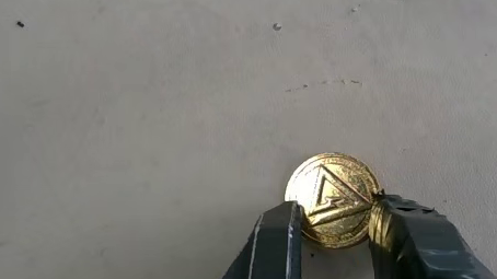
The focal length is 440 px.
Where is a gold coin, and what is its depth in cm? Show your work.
Pixel: (331, 196)
Opposite edges: (316, 242), (345, 154)
Span in the image = sqrt((345 - 316)**2 + (242 - 154)**2) = 93 px
Actual span ~ 2.3 cm
Depth = focal length * actual span / span in the image = 440 * 2.3 / 93 = 10.9 cm
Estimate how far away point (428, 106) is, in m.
0.12
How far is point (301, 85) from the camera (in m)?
0.13
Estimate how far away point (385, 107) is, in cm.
12.4
